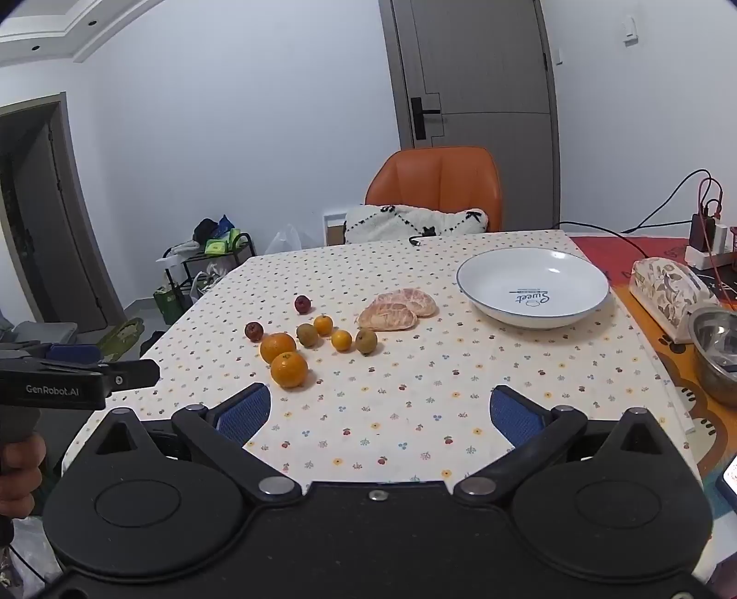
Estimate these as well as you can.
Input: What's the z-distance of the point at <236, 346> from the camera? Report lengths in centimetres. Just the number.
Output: 44.4
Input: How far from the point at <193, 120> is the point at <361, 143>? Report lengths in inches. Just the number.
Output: 44.0
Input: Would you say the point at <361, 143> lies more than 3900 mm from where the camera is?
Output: no
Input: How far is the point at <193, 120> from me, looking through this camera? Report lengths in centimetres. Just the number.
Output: 172.2
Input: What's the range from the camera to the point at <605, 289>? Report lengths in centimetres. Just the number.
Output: 35.8
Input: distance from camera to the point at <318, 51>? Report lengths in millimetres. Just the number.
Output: 1501
